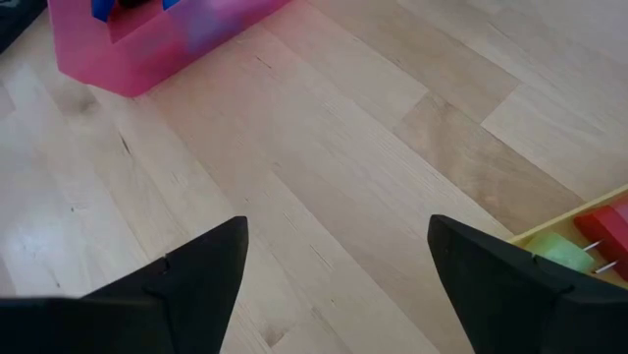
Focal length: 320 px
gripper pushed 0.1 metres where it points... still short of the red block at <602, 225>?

no

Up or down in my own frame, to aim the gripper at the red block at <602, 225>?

down

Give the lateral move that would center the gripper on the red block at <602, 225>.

right by 15.5 centimetres

